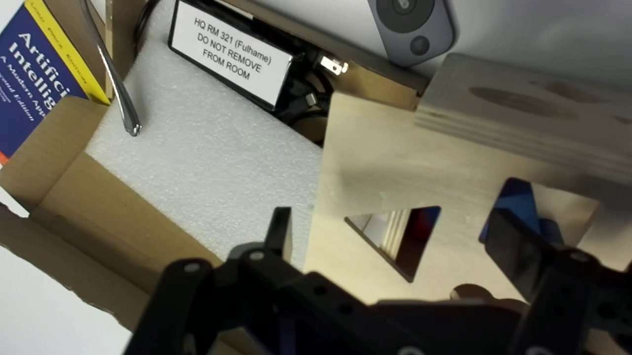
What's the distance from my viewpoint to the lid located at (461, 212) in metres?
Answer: 0.170 metres
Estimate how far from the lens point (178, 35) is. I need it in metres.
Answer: 0.289 metres
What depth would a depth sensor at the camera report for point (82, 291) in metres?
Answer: 0.255 metres
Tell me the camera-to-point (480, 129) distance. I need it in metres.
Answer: 0.152 metres
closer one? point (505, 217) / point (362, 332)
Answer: Point (362, 332)
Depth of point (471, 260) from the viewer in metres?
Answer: 0.178 metres
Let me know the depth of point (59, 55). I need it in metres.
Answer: 0.338 metres
